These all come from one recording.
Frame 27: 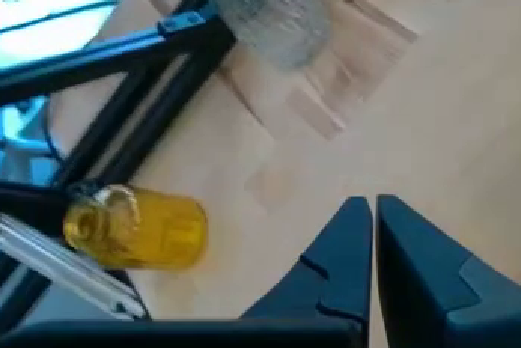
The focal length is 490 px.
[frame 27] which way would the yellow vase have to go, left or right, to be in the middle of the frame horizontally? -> right
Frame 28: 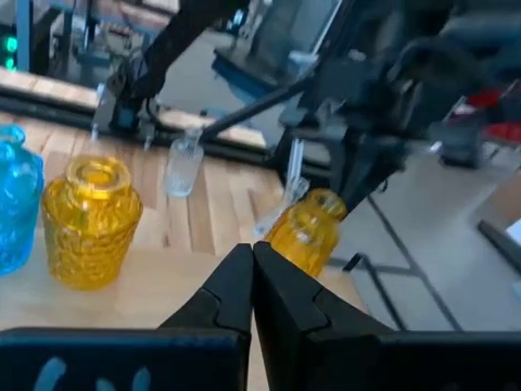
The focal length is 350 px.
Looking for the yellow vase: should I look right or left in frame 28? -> left
